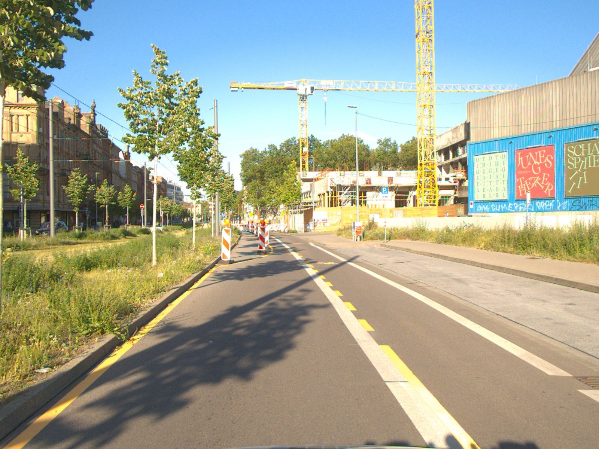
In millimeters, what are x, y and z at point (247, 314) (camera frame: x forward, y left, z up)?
(9858, 847, -1403)

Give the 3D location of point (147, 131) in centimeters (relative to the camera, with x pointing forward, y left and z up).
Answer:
(1785, 449, 262)

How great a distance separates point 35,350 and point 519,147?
54.2 meters

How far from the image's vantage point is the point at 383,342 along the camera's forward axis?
7946 millimetres

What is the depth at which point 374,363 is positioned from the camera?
21.7 ft

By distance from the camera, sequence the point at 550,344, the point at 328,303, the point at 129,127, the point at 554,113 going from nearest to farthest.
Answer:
1. the point at 550,344
2. the point at 328,303
3. the point at 129,127
4. the point at 554,113

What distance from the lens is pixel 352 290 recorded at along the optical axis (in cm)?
1331

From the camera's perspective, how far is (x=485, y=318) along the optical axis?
32.4 feet

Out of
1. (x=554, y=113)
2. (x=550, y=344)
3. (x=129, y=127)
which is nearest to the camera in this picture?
(x=550, y=344)

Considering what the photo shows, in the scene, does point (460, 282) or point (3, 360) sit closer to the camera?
point (3, 360)

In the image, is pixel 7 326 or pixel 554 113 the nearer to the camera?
pixel 7 326

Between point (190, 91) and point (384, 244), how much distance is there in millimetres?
19269

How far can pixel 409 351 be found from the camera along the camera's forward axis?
24.0ft

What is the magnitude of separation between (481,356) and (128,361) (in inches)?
158

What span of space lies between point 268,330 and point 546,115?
75.6 m

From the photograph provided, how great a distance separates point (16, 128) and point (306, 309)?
263 ft

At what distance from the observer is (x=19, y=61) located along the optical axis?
7281mm

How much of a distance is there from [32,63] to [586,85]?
7447 cm

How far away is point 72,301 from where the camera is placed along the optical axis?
7963 mm

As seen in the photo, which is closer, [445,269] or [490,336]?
[490,336]

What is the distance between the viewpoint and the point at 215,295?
12236mm

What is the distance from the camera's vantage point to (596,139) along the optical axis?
1878 inches

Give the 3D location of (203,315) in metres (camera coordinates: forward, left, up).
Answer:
(9.68, 1.53, -1.39)
